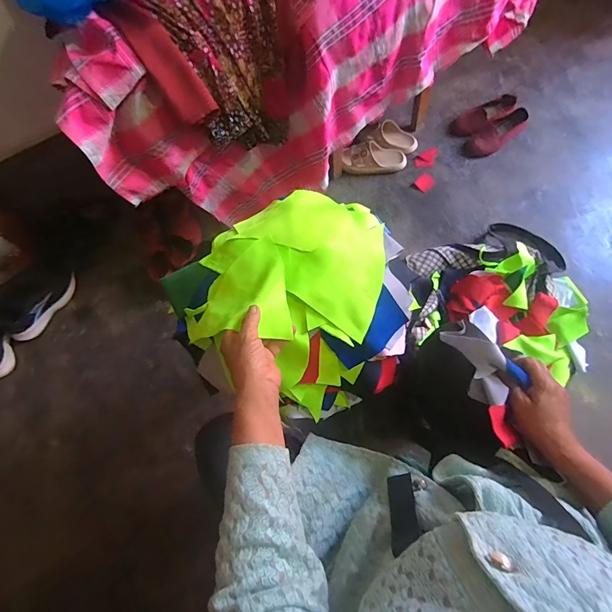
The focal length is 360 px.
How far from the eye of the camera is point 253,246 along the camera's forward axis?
21.33 inches

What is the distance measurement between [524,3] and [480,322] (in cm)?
83.2

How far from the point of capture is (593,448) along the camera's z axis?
90.1cm

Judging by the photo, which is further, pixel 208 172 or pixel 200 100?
pixel 208 172

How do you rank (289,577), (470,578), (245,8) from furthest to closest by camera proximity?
(245,8)
(289,577)
(470,578)

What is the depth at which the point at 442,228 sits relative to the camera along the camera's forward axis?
3.648ft

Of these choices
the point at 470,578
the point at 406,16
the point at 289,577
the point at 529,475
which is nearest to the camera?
the point at 470,578

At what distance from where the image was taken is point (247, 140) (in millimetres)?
823

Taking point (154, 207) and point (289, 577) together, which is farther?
point (154, 207)

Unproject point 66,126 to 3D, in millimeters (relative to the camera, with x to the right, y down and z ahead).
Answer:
(-415, -310, 620)

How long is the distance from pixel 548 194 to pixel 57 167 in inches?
57.53

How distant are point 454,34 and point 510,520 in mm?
989

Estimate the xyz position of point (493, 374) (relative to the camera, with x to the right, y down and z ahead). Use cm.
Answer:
(25.1, 9.2, 48.1)

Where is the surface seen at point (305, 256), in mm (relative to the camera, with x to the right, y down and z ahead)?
(-1, -71, 516)

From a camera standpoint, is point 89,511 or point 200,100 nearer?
point 200,100

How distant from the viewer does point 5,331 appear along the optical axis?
0.970 metres

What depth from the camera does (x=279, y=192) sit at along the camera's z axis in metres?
0.979

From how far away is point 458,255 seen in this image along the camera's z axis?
3.262ft

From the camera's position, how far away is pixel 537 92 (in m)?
1.326

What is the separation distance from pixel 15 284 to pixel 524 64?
6.219 ft

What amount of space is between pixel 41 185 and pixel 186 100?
2.134 ft

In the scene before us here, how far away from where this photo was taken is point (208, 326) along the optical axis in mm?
505

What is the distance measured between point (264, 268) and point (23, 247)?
945 millimetres
